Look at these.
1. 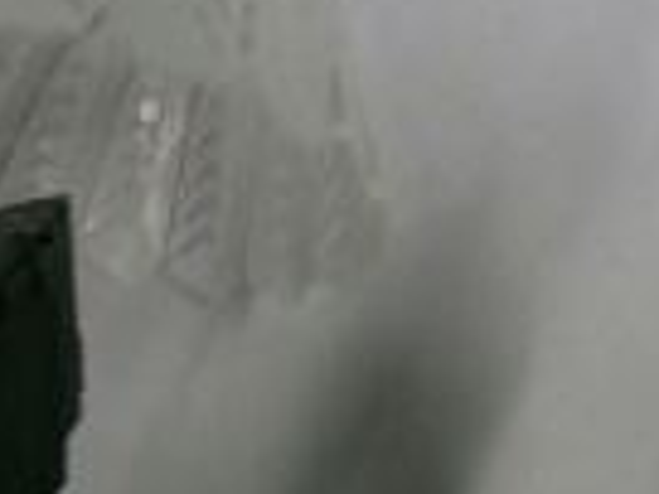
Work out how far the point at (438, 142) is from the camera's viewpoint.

about 140 mm

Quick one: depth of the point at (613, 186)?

about 143 mm

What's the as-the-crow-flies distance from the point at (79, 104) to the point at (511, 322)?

about 63 mm

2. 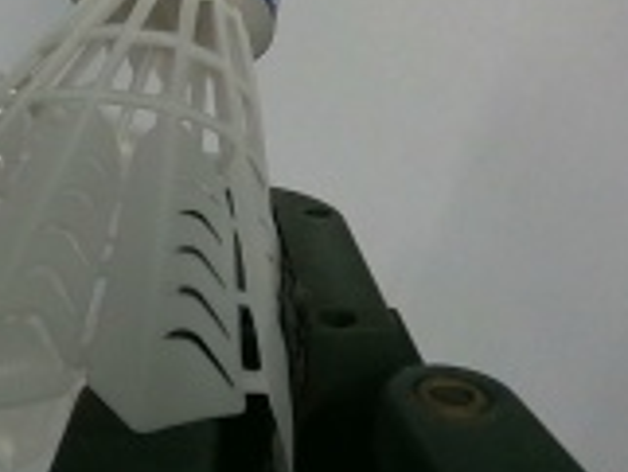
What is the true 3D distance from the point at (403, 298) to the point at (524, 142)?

about 65 mm

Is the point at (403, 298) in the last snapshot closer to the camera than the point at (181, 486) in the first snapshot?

no

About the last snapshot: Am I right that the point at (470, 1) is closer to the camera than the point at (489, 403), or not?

no

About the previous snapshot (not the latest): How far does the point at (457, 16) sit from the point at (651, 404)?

about 58 mm

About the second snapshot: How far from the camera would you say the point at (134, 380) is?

about 73 mm

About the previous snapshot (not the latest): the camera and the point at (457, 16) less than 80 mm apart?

no

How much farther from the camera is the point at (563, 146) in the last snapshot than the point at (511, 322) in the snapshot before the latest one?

150 mm

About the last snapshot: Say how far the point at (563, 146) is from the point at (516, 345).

about 66 mm

